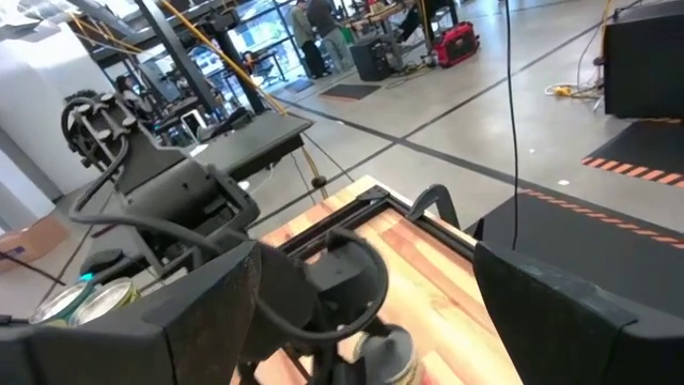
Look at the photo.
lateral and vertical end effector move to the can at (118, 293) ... 252 millimeters to the left and 178 millimeters down
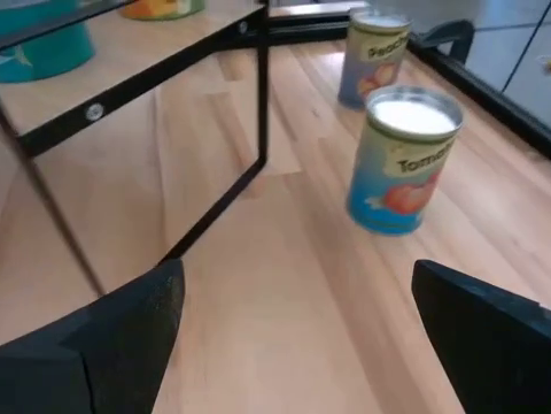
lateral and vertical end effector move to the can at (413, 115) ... 92 millimeters to the right and 25 millimeters up
